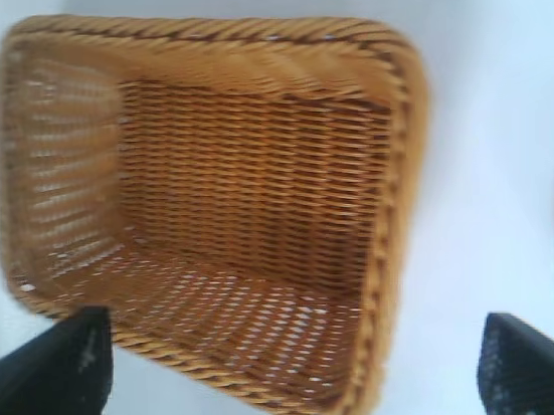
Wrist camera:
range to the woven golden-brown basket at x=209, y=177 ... 36cm
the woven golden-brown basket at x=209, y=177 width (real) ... 19cm
